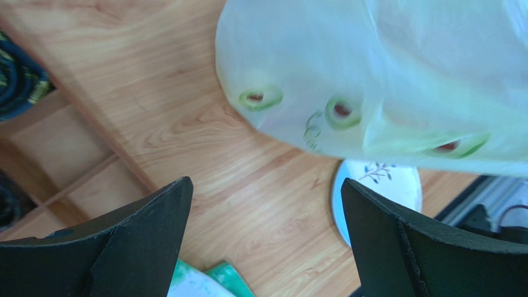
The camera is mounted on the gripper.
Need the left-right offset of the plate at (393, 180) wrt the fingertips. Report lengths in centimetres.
Should be 23.3 cm right.
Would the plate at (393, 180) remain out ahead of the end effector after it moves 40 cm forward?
no
